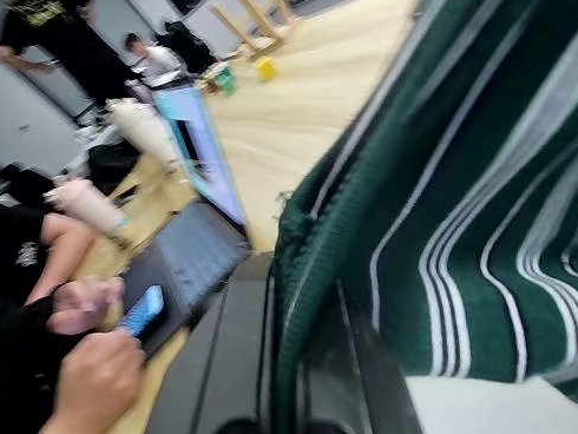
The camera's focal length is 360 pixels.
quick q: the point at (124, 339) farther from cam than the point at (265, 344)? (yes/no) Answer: yes
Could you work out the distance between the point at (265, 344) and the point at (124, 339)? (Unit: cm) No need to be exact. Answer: around 45 centimeters
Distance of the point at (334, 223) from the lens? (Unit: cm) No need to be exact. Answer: around 7 centimeters
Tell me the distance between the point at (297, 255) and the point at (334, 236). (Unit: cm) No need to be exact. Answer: around 1 centimeter
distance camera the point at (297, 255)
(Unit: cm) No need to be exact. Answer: around 8 centimeters
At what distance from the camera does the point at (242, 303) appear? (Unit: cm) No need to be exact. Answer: around 7 centimeters
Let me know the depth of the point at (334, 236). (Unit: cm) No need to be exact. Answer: around 7 centimeters
